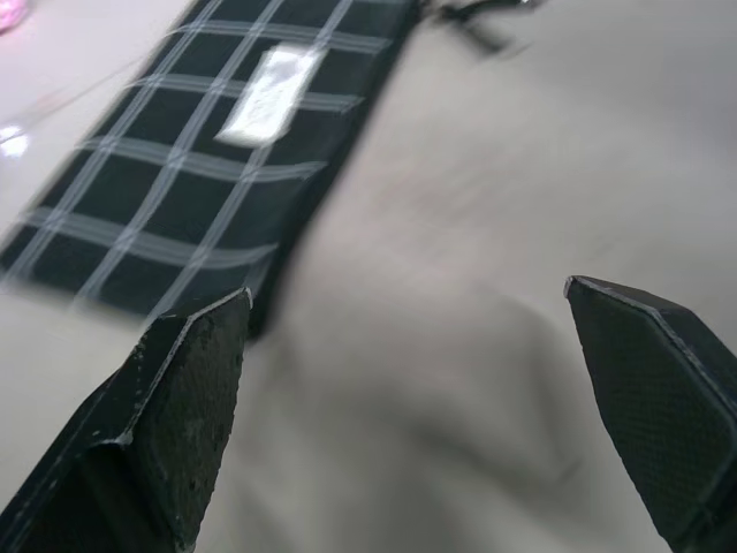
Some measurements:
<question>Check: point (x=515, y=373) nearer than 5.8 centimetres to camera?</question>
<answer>no</answer>
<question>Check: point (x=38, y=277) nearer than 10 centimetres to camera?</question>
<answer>no</answer>
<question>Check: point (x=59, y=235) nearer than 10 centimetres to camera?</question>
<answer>no</answer>
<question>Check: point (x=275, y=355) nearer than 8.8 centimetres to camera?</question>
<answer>no</answer>
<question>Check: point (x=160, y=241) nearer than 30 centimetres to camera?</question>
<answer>yes</answer>
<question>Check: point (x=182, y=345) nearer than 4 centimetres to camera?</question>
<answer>no</answer>
